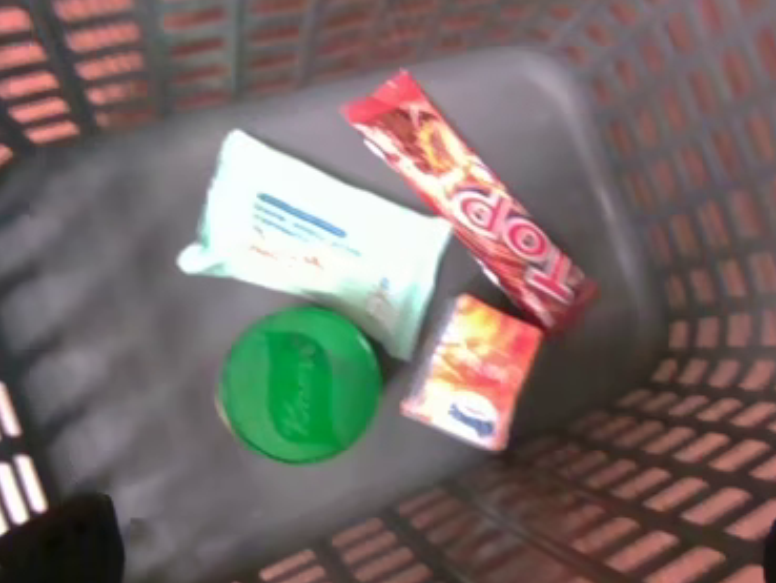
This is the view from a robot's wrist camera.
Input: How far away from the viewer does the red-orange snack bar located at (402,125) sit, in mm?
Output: 399 mm
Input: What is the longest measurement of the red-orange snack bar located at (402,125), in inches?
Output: 6.9 in
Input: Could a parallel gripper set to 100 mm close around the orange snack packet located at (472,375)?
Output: yes
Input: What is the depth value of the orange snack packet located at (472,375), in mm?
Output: 371 mm
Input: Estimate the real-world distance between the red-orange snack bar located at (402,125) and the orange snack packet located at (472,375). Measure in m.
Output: 0.150 m
